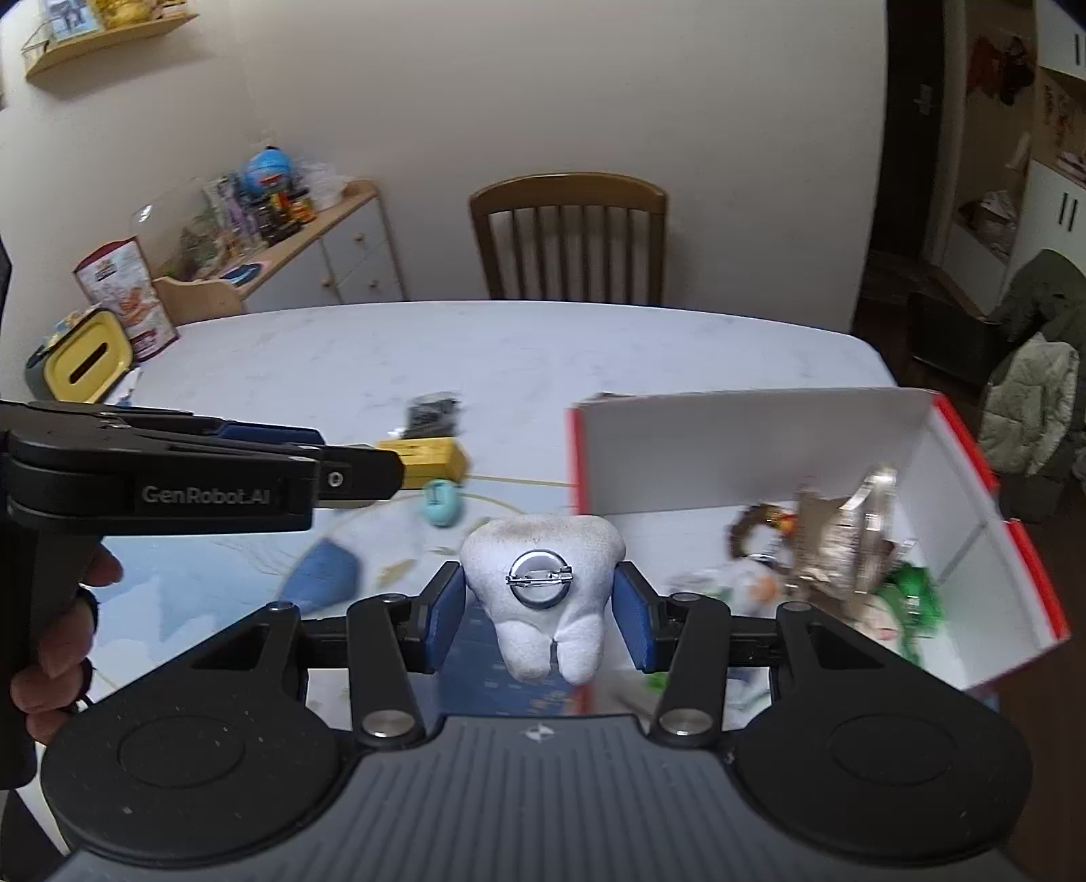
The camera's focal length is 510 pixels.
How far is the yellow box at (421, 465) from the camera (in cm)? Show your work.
Actual span ≈ 4.0 cm
Edges: (421, 438), (422, 486)
Span in the image = √((422 - 421)² + (486 - 438)²) = 48 px
Distance from the camera = focal length · actual span / span in the image = 510 · 4.0 / 48 = 42.5 cm
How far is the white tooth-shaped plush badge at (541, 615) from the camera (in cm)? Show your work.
Actual span ≈ 4.5 cm
Edges: (540, 678), (543, 515)
Span in the image = √((543 - 540)² + (678 - 515)²) = 163 px
Distance from the camera = focal length · actual span / span in the image = 510 · 4.5 / 163 = 14.1 cm
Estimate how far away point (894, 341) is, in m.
1.782
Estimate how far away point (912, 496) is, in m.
0.326
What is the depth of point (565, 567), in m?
0.126
